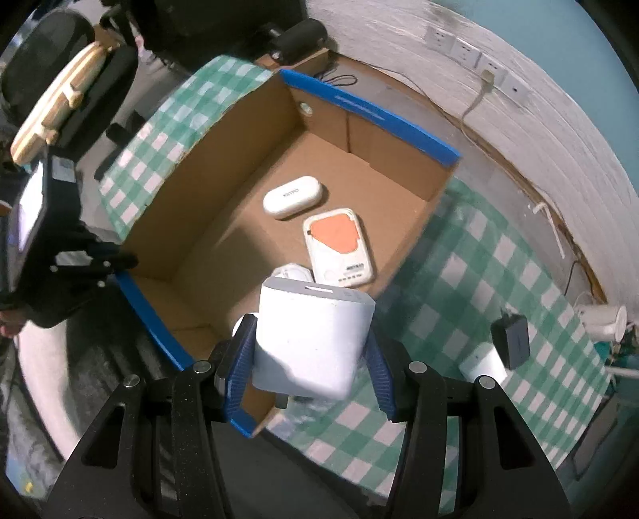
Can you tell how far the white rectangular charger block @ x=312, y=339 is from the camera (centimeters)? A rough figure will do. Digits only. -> 9
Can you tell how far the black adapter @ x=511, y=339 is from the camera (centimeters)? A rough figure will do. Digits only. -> 22
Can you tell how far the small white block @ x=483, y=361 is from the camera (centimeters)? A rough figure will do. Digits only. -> 23
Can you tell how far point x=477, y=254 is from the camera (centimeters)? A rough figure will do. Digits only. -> 26
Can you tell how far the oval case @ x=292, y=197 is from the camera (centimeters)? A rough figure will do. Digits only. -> 29
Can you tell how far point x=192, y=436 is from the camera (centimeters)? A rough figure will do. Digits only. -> 5
